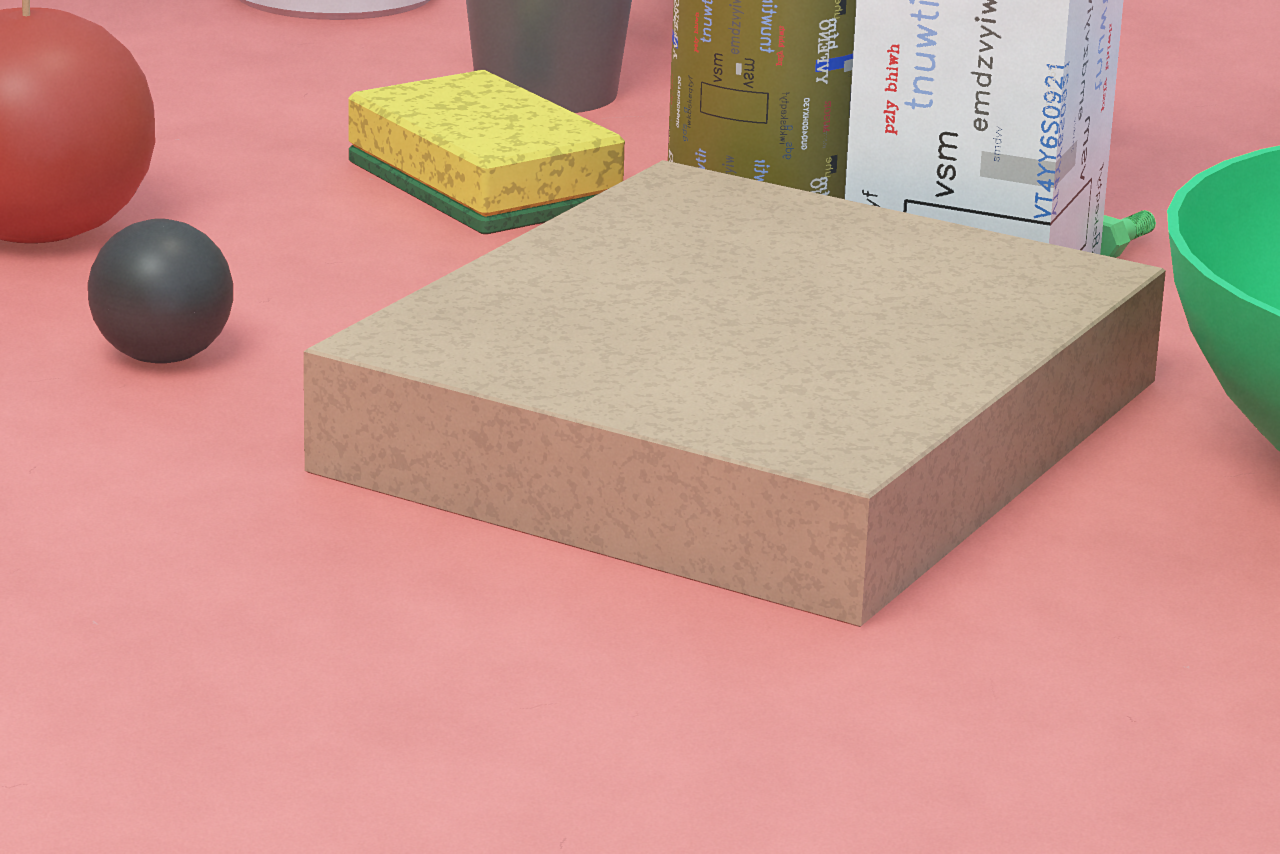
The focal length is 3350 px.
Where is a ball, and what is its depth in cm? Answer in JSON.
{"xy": [160, 291], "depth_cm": 97.0}
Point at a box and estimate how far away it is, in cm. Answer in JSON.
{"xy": [738, 384], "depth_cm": 89.9}
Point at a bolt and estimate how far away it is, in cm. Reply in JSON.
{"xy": [1124, 231], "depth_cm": 110.3}
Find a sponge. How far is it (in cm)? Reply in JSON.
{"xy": [482, 149], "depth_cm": 110.9}
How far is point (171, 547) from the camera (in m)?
0.881
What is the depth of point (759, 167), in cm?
107.9
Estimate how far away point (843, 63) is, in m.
1.074
